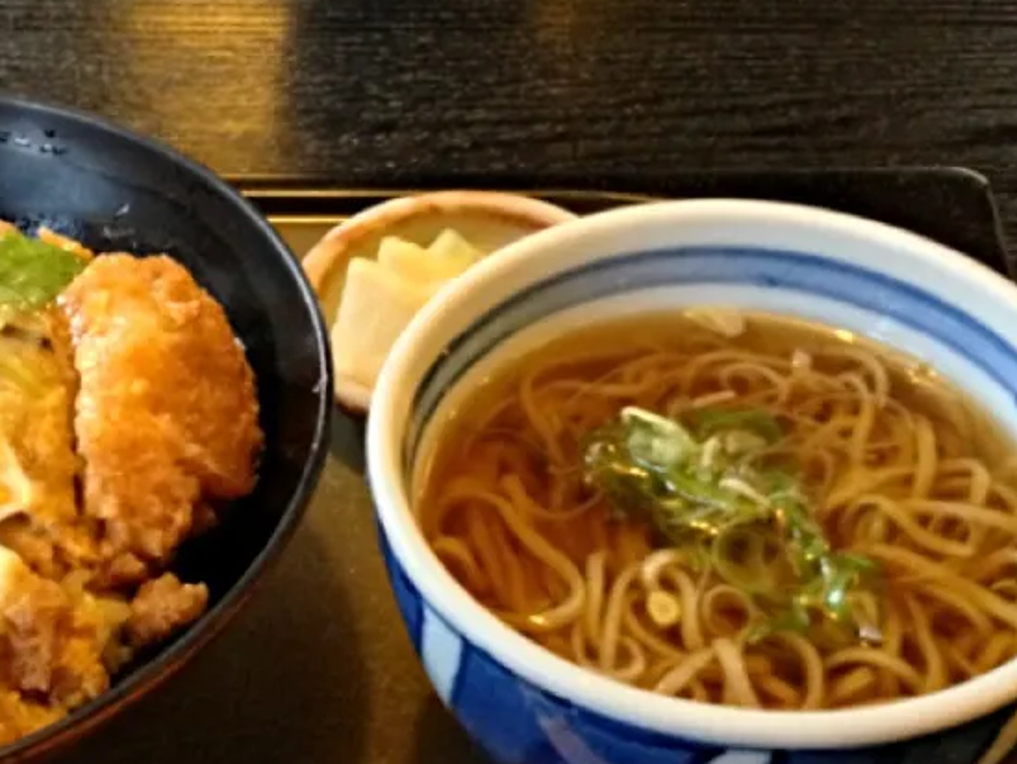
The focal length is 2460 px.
Operator: is the breaded cutlet slice at (156, 403) thinner than 4.9cm across
Yes or no?
Robot: yes
Operator: From where this photo was taken, how far away is the small white dish (centimetres)?
Robot: around 51.8cm
Operator: i need the depth for the shredded green herb at (732, 509)
[centimetres]
Robot: around 41.8cm
